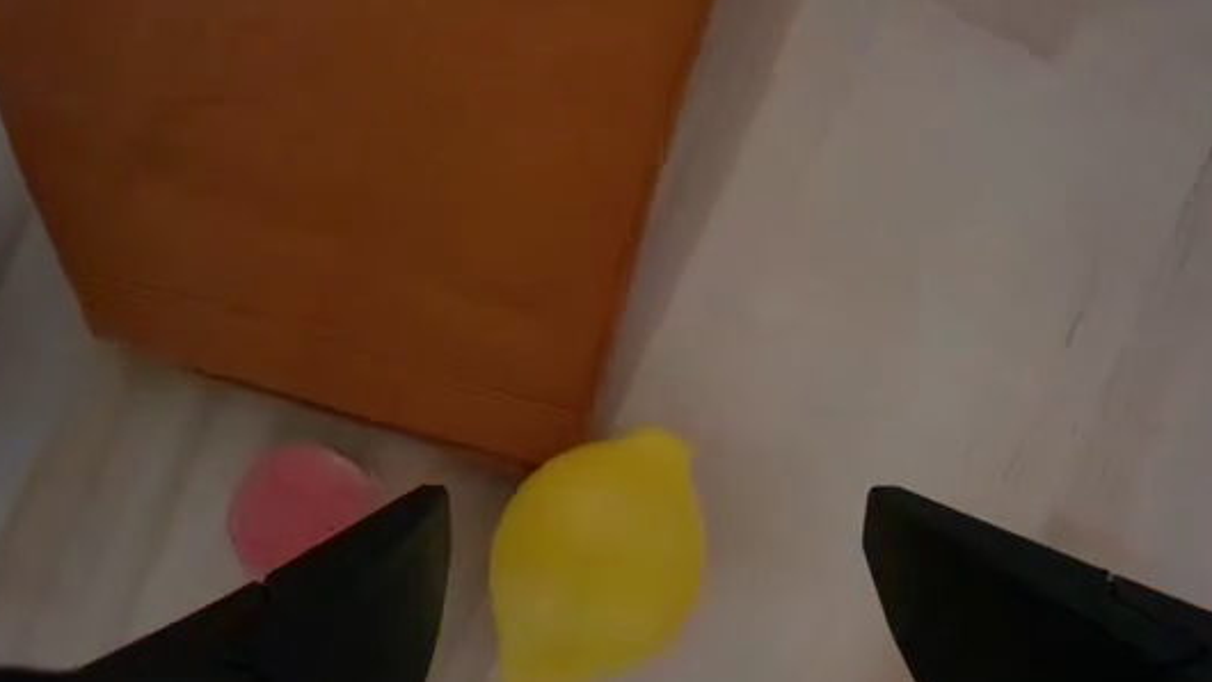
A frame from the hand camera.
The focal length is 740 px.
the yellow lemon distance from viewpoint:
13.8 centimeters.
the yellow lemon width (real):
4.3 centimeters.
